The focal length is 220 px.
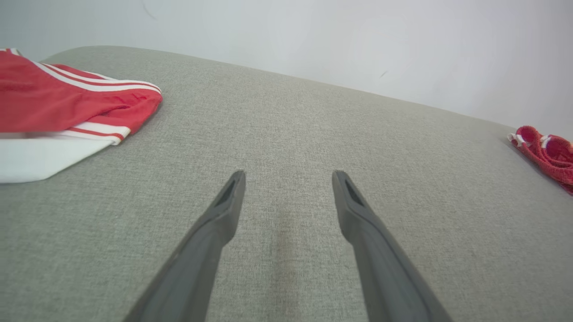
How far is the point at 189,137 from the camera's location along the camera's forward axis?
0.191 meters

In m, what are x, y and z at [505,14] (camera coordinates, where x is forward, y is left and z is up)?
(0.488, -0.528, 0.337)

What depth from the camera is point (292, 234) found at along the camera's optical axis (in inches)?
5.85

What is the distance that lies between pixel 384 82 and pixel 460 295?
1.804 feet

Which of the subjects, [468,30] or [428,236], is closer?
[428,236]

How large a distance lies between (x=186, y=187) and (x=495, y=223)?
281 mm

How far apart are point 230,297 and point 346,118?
0.228 metres

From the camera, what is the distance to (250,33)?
1.590 ft

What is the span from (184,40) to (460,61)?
69.6 cm

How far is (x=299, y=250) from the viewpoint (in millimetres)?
142

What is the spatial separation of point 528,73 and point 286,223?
2.901ft

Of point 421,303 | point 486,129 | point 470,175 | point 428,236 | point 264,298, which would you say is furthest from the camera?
point 486,129

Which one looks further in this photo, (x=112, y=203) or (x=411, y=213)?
(x=411, y=213)

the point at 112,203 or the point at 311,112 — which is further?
the point at 311,112

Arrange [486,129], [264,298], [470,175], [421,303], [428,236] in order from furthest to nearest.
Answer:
[486,129] > [470,175] > [428,236] > [264,298] > [421,303]

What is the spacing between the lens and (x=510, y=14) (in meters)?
0.490

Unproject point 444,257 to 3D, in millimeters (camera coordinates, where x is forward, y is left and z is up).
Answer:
(164, -122, -80)

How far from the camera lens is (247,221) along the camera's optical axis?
0.148m

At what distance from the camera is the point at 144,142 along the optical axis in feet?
0.577

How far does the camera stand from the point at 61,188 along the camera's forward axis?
136 mm

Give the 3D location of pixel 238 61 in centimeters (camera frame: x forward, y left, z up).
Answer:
(52.4, 11.4, 22.4)

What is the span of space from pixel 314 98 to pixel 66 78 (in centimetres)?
26.5

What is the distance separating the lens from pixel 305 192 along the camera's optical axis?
6.84 inches
